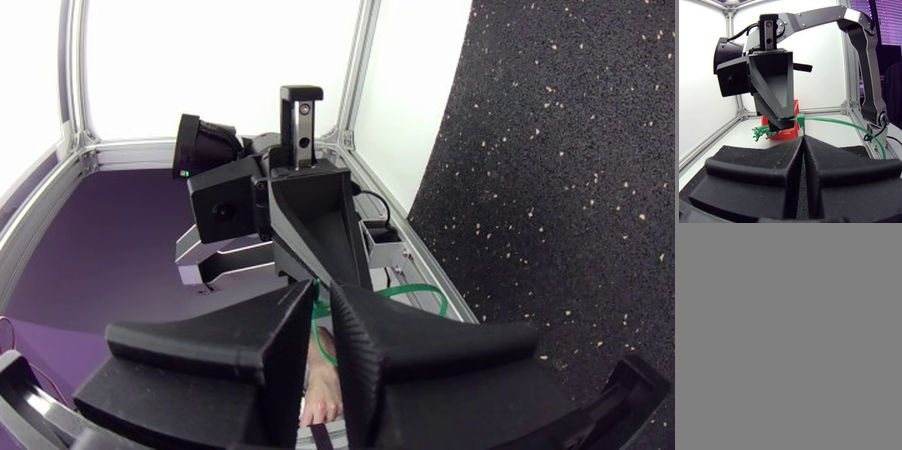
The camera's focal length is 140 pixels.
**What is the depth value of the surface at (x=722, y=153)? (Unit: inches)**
20.7

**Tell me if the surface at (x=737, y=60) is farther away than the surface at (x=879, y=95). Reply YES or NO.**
NO

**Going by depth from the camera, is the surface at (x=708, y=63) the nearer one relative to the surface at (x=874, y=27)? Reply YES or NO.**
NO

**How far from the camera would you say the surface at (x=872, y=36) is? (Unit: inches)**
11.0

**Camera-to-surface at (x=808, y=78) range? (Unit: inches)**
31.5

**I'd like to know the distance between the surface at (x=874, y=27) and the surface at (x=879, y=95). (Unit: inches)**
7.6

